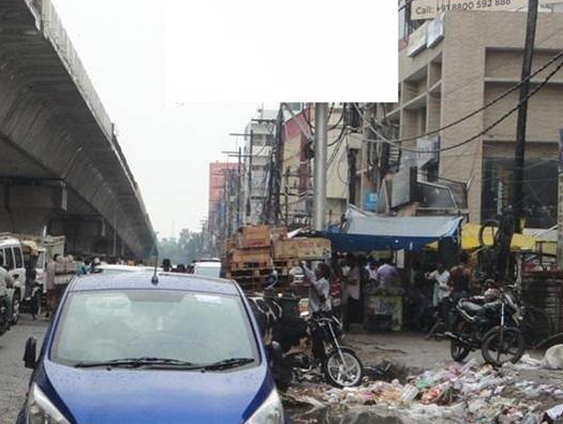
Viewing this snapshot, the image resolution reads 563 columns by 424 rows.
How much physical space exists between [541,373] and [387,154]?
3804 cm

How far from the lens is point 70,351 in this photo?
6.82 m

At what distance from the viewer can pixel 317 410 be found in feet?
42.8

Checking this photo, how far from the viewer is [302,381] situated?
15467 mm

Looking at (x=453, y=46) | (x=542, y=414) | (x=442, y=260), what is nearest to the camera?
(x=542, y=414)

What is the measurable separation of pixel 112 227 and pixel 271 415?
233 feet

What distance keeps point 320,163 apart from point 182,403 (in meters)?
18.2

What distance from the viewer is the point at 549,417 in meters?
11.4

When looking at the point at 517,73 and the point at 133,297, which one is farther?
the point at 517,73

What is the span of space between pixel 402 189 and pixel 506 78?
591cm

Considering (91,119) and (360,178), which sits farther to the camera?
(360,178)

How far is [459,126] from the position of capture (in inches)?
1694

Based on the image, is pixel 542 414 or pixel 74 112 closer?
pixel 542 414

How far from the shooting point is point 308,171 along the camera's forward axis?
7912cm

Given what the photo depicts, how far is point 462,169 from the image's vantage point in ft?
145

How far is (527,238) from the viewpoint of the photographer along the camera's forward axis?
3105 centimetres

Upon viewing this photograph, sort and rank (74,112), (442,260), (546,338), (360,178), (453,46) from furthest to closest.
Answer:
(360,178) → (453,46) → (74,112) → (442,260) → (546,338)

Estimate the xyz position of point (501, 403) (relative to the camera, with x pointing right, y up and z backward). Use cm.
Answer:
(252, -219, -1300)

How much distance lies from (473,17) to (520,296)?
950 inches

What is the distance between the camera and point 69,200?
5879 centimetres

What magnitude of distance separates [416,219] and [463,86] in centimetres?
1622

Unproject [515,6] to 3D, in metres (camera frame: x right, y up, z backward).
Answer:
(9.28, 8.15, -44.82)

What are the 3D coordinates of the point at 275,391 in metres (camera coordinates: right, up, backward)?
(-0.04, -1.05, -6.56)
